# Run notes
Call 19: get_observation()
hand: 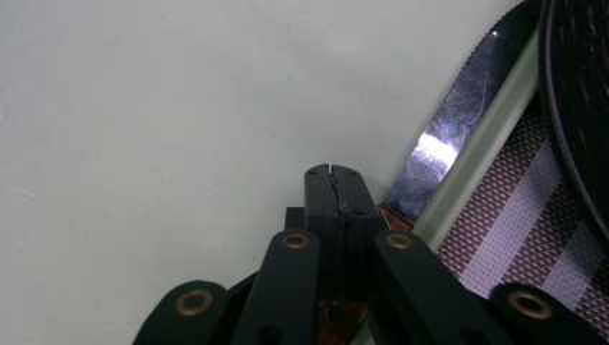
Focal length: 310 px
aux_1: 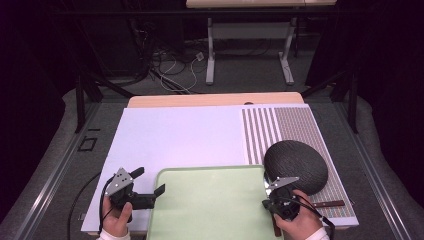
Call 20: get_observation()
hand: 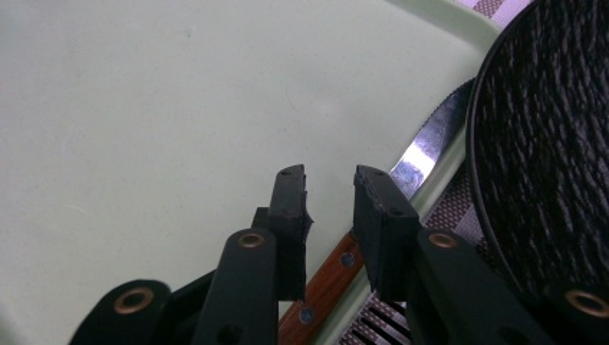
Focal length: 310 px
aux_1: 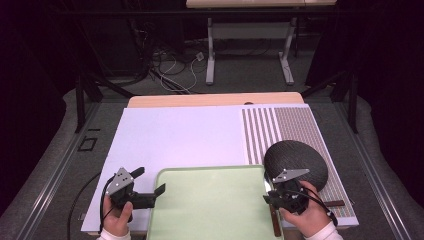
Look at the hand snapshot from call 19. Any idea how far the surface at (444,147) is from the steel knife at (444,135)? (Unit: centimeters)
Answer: About 0.4 cm.
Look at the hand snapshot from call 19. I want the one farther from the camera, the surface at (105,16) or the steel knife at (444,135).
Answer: The surface at (105,16).
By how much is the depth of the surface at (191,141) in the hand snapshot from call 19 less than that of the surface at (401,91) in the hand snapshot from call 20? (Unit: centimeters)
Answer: 3.3 cm.
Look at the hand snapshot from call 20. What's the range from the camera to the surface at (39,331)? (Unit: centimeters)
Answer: About 14.6 cm.
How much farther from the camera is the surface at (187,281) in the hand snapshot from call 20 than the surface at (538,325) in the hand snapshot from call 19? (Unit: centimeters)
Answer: 9.6 cm.
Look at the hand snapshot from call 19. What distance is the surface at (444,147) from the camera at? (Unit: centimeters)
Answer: About 11.0 cm.
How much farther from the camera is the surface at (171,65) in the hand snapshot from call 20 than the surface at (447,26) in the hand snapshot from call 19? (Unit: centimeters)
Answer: 5.9 cm.
